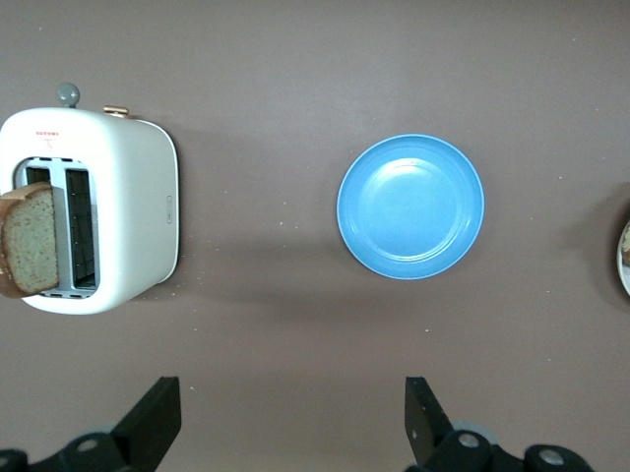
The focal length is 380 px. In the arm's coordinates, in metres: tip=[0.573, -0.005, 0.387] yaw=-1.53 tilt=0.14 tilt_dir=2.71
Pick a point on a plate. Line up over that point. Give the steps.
Plate: at (409, 201)
Where the gripper would land: (327, 226)
Error right in the image ≈ 0.116 m
Error up in the image ≈ 0.035 m
Image right, in the arm's axes = (cos(yaw), sin(yaw)) = (cos(-1.53), sin(-1.53)) = (0.041, -0.999)
Image up, in the arm's axes = (-sin(yaw), cos(yaw)) = (0.999, 0.041)
Move = error right · image right + error up · image up = 0.116 · (0.041, -0.999) + 0.035 · (0.999, 0.041) = (0.040, -0.114) m
Target = tip + move = (0.573, -0.005) + (0.040, -0.114) = (0.613, -0.119) m
Length of the move = √(0.040² + (-0.114)²) = 0.121 m
Already lined up (within 0.02 m)? 0.121 ≥ 0.02, so no
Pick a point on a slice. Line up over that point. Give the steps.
Slice: at (30, 270)
Where the gripper would land: (327, 226)
Error right in the image ≈ -0.284 m
Error up in the image ≈ -0.005 m
Image right, in the arm's axes = (cos(yaw), sin(yaw)) = (cos(-1.53), sin(-1.53)) = (0.041, -0.999)
Image up, in the arm's axes = (-sin(yaw), cos(yaw)) = (0.999, 0.041)
Move = error right · image right + error up · image up = -0.284 · (0.041, -0.999) + (-0.005) · (0.999, 0.041) = (-0.017, 0.284) m
Target = tip + move = (0.573, -0.005) + (-0.017, 0.284) = (0.556, 0.279) m
Length of the move = √((-0.017)² + 0.284²) = 0.285 m
Already lined up (within 0.02 m)? 0.285 ≥ 0.02, so no
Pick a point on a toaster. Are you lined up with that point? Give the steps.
Toaster: at (108, 162)
Where the gripper would land: (327, 226)
Error right in the image ≈ -0.217 m
Error up in the image ≈ 0.097 m
Image right, in the arm's axes = (cos(yaw), sin(yaw)) = (cos(-1.53), sin(-1.53)) = (0.041, -0.999)
Image up, in the arm's axes = (-sin(yaw), cos(yaw)) = (0.999, 0.041)
Move = error right · image right + error up · image up = -0.217 · (0.041, -0.999) + 0.097 · (0.999, 0.041) = (0.088, 0.221) m
Target = tip + move = (0.573, -0.005) + (0.088, 0.221) = (0.661, 0.216) m
Length of the move = √(0.088² + 0.221²) = 0.238 m
Lined up (within 0.02 m)? 0.238 ≥ 0.02, so no
